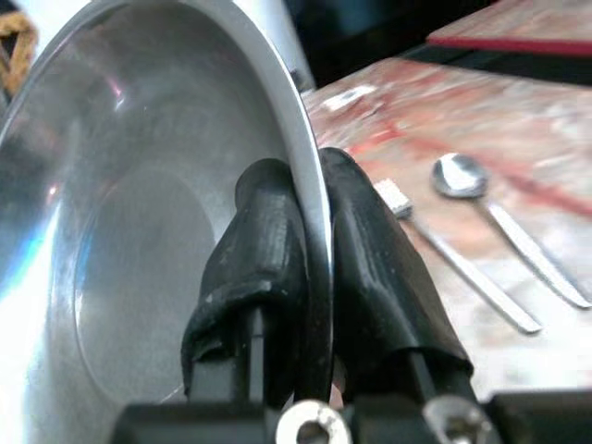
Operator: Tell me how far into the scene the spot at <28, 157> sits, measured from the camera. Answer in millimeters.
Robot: 175 millimeters
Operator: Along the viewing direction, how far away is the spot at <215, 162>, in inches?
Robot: 5.1 inches
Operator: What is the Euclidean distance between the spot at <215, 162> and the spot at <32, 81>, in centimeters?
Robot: 10.1 centimeters
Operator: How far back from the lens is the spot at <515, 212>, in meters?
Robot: 0.251 meters
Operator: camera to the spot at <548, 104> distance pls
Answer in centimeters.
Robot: 37.0 centimeters
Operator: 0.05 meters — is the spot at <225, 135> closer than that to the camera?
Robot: nope
